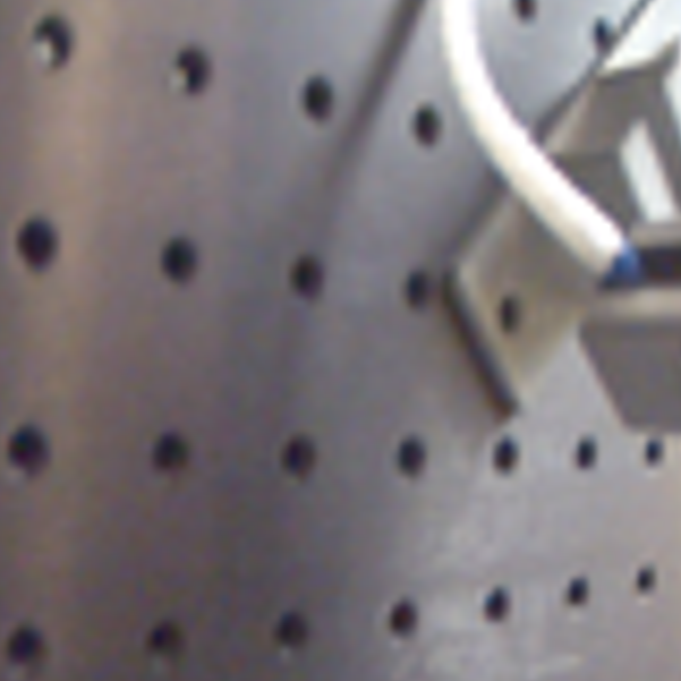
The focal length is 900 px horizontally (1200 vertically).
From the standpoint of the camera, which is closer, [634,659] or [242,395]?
[242,395]

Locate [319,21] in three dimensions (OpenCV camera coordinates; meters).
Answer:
(-0.004, -0.043, 0.159)

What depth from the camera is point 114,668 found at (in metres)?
0.14

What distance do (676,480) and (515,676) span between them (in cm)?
6.1

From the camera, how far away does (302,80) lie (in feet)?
0.52

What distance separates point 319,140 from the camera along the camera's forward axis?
0.524 ft

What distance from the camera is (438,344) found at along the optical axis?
175 millimetres

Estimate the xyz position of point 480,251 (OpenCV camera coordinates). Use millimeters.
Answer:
(28, -13, 175)

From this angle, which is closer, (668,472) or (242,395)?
(242,395)

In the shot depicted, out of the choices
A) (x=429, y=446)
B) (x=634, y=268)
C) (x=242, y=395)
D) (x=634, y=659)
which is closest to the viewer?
(x=634, y=268)

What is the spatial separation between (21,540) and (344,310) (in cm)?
6.5

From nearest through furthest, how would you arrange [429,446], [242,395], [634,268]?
[634,268] → [242,395] → [429,446]

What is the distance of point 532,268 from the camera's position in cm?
18.2

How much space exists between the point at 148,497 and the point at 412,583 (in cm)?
5.6

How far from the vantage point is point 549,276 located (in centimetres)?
18.4

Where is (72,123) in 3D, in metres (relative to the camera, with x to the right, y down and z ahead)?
(-0.043, -0.026, 0.137)

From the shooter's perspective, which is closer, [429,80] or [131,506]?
[131,506]

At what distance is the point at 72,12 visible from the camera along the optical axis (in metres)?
0.14

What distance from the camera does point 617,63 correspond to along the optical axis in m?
0.19

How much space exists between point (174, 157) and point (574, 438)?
10.1 centimetres

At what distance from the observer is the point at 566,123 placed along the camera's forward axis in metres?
0.18

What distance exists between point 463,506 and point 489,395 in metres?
0.02

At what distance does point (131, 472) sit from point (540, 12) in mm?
112
